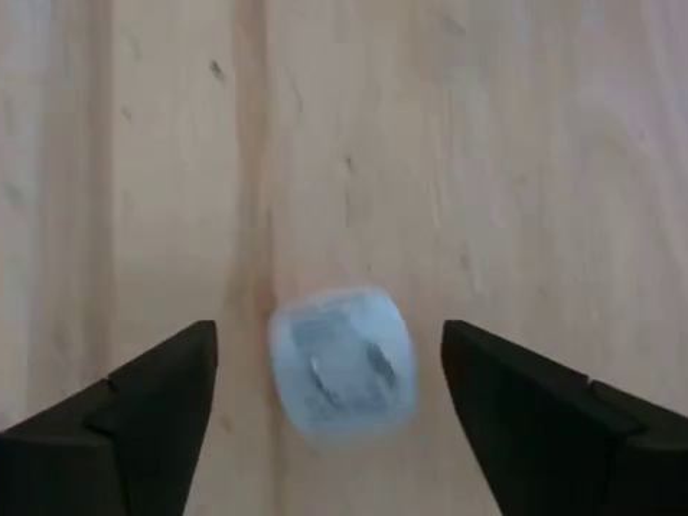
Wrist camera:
[request] Estimate the straight-line distance from the gripper tips to the small plug block @ (341, 356). Give it in inches.
[reply] About 0.3 in.
